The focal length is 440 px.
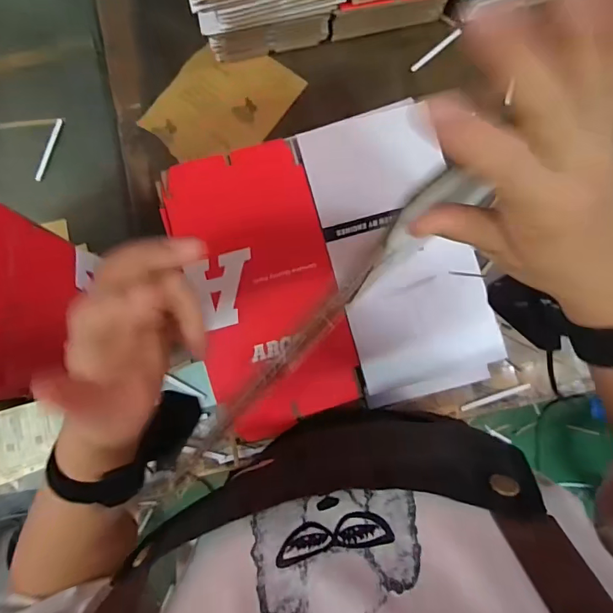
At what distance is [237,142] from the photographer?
0.63m

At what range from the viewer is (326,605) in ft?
0.69

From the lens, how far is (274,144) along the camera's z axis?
1.790 ft

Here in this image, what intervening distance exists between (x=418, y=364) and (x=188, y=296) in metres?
0.36

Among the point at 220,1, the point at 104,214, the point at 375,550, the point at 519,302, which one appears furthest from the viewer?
the point at 104,214

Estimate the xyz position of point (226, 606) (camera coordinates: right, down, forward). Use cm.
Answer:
(-4.0, 15.1, 22.0)

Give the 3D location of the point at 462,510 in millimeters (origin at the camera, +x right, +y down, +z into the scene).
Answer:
(83, 108, 231)

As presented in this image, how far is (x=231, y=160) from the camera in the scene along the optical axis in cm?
54.2

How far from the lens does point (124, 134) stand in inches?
25.06

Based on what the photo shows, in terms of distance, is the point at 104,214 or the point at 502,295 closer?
the point at 502,295

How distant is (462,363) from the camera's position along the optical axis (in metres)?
0.53

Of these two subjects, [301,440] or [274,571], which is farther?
[301,440]

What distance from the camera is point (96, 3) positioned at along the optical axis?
2.181 feet

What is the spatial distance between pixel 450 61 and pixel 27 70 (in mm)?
629

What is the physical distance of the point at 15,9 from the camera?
0.66m

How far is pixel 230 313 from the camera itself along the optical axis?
1.726 ft

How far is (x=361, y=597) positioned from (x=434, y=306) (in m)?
0.36

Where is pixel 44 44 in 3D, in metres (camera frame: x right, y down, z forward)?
(-0.394, -0.395, 0.658)

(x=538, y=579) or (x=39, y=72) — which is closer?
(x=538, y=579)

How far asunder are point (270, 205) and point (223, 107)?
0.679ft

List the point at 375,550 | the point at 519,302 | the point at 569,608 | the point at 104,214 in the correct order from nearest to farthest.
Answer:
the point at 569,608 < the point at 375,550 < the point at 519,302 < the point at 104,214

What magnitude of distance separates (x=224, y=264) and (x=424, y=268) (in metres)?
0.24

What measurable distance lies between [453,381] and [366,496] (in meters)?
0.33
